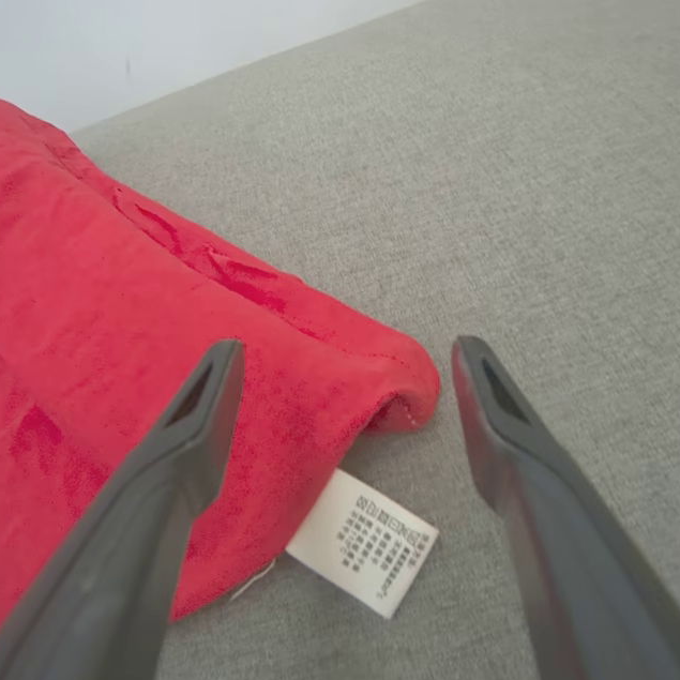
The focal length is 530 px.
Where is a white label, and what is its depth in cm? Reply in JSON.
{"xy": [362, 541], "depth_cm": 13.7}
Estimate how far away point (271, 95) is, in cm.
33.8
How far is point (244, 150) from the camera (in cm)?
28.6
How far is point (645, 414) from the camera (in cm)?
14.4
